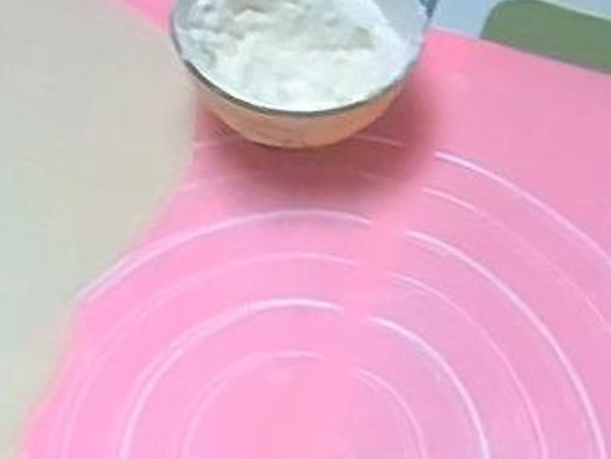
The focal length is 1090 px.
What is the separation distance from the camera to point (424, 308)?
1.628ft

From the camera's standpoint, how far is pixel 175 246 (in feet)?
1.679

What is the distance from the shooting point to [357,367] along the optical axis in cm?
48.0

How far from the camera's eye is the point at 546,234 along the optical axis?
520mm

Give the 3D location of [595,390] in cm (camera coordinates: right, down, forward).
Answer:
(12.6, 7.0, 47.9)

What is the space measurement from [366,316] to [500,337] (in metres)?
0.061

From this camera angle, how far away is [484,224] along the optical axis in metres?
0.523

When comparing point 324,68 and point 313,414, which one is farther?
point 324,68

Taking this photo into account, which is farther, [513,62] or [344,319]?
[513,62]

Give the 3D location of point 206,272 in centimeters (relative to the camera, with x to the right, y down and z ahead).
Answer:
(-4.6, 2.0, 50.5)

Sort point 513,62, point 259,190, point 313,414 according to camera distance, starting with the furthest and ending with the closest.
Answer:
point 513,62 > point 259,190 > point 313,414

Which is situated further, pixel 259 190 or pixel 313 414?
pixel 259 190

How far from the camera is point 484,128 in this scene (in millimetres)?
550

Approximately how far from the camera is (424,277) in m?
0.506

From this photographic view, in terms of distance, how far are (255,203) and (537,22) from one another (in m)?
0.199

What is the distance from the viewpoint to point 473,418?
46.6 centimetres

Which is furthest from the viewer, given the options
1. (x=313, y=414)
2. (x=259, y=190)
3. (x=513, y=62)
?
(x=513, y=62)

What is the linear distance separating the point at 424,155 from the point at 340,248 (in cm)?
6.7

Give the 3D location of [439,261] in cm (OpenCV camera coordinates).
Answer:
(6.2, 1.5, 51.1)

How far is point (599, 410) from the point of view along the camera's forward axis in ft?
1.551

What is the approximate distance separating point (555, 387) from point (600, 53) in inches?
8.42

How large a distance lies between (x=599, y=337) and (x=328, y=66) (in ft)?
0.609

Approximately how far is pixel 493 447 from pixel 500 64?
0.216m
